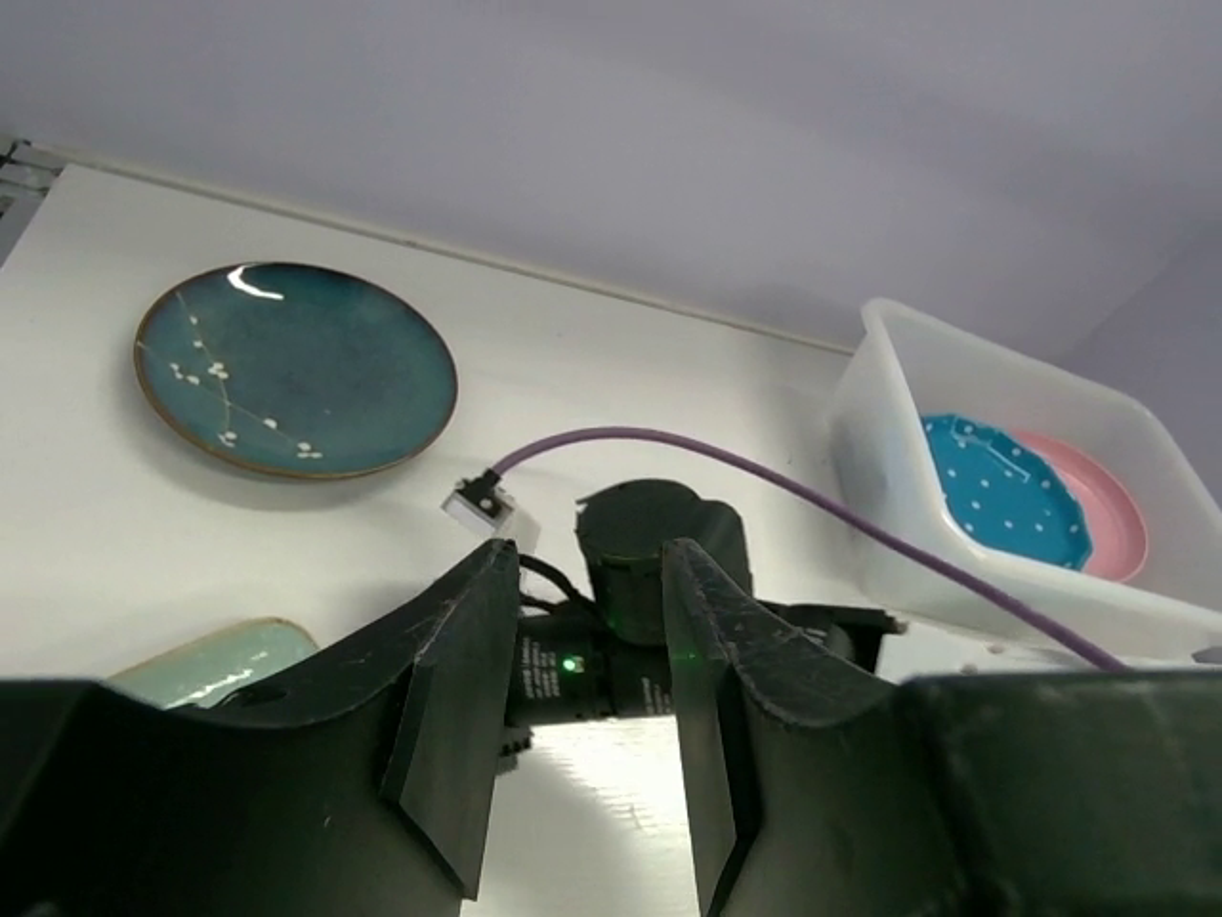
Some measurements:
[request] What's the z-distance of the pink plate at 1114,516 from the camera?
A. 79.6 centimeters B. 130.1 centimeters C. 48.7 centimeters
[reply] A
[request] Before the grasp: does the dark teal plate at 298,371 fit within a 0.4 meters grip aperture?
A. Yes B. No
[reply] A
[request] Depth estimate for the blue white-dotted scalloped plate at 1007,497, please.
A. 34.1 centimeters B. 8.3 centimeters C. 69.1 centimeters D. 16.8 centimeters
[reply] C
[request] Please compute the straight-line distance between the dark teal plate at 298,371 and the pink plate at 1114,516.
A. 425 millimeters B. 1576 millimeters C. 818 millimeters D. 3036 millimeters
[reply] C
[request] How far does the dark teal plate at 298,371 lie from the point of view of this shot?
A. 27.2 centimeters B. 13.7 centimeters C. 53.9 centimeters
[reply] C
